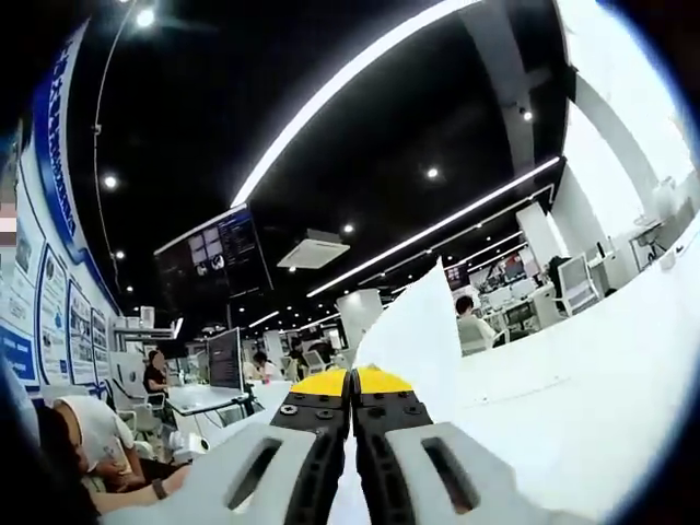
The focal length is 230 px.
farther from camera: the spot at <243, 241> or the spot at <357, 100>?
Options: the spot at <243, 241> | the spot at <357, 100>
the spot at <357, 100>
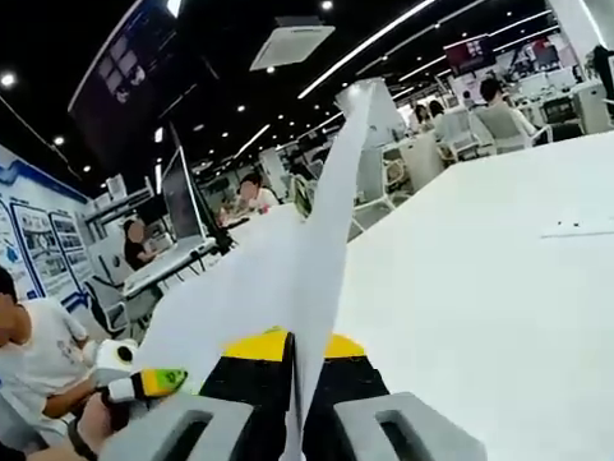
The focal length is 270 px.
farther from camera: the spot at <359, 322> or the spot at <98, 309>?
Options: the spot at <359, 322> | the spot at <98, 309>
the spot at <98, 309>
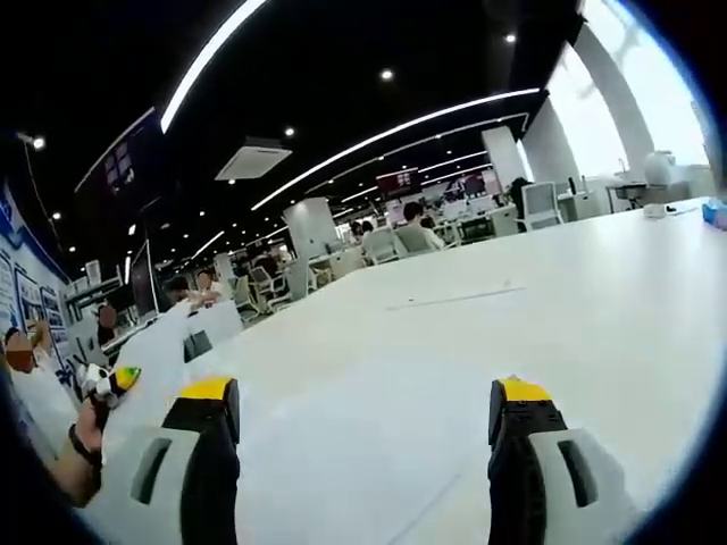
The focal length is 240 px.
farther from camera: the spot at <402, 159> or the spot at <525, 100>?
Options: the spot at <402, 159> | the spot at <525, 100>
the spot at <402, 159>
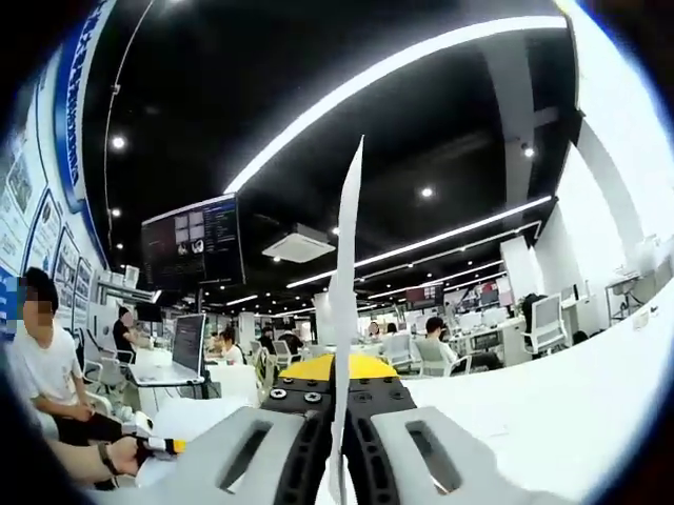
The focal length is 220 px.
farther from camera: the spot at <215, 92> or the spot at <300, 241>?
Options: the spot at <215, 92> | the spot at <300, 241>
the spot at <300, 241>
